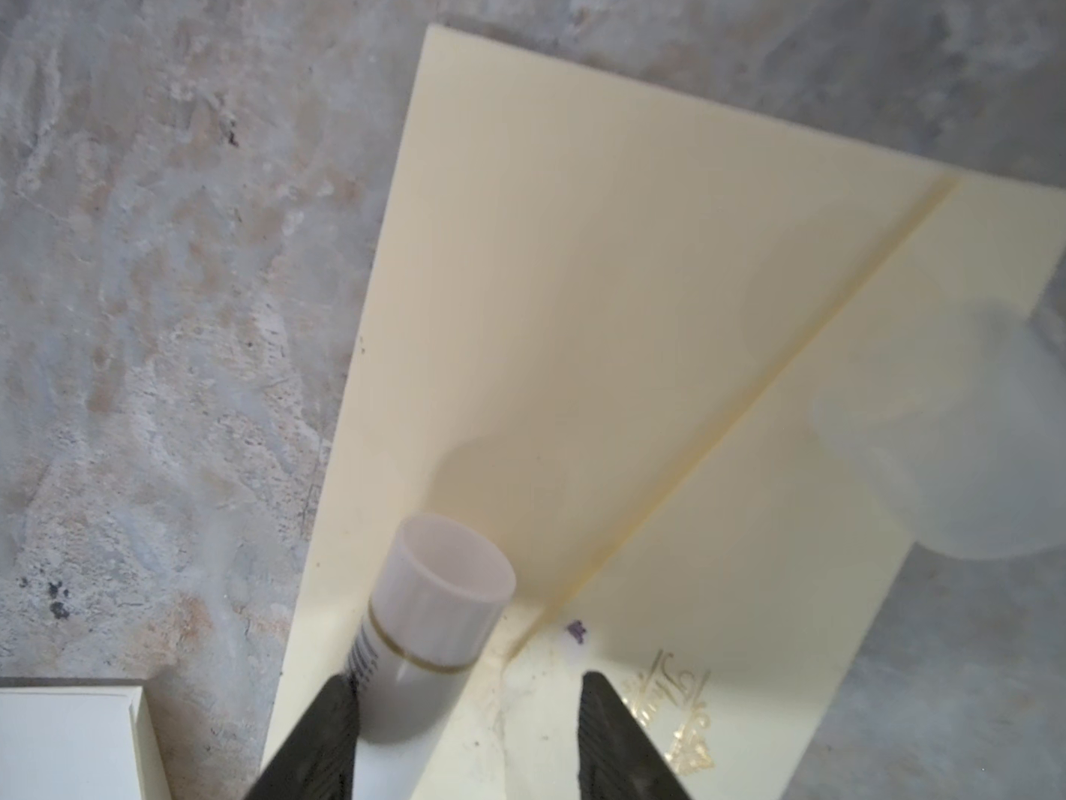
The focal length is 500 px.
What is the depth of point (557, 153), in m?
0.10
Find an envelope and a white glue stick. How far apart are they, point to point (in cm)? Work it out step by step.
Envelope: at (641, 248), depth ≈ 9.5 cm
White glue stick: at (420, 657), depth ≈ 9.0 cm
Offset in the image plane ≈ 8.1 cm
Depth offset = 9.5 - 9.0 = 0.5 cm
Straight-line distance = √(offset in the image plane² + depth offset²) = √(8.1² + 0.5²) = 8.1 cm
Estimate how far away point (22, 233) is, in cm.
12.8
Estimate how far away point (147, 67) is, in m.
0.11
